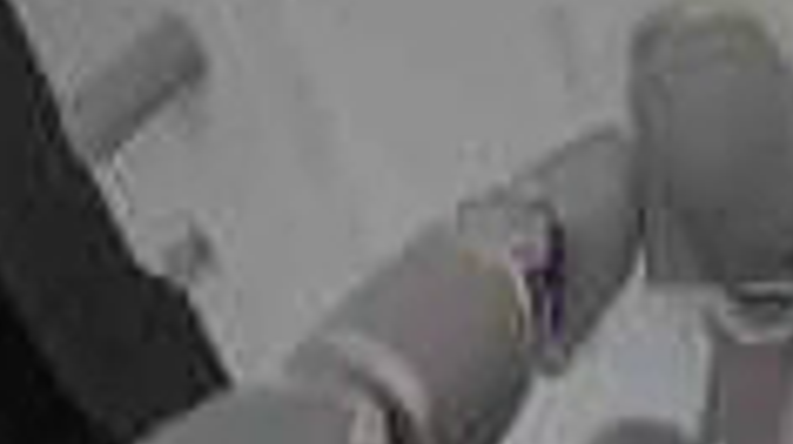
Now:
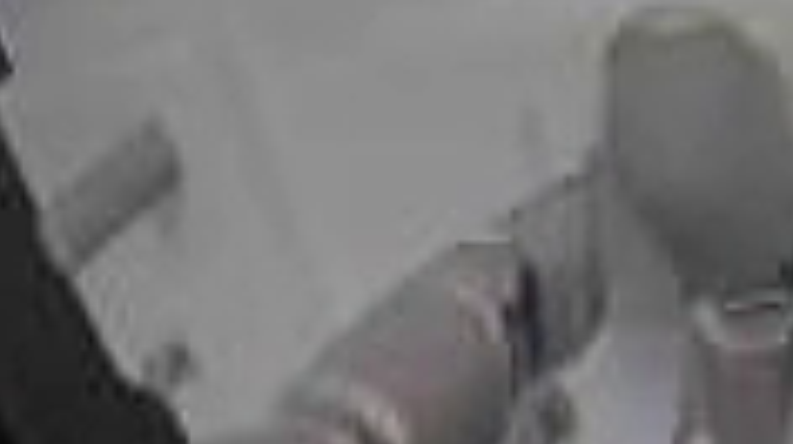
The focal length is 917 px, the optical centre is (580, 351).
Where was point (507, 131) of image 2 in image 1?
[539, 33]
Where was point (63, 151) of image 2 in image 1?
[83, 43]
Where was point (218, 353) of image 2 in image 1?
[239, 246]
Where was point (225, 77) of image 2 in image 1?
out of view
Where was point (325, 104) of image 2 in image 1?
out of view
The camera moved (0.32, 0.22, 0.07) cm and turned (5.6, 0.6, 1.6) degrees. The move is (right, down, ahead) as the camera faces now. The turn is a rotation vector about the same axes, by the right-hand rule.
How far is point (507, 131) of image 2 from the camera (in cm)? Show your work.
In image 1: (539, 33)
Lens distortion: too large to triangulate
Estimated depth ≈ 16.1 cm
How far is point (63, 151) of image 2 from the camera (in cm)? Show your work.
In image 1: (83, 43)
Lens distortion: too large to triangulate
Estimated depth ≈ 25.7 cm
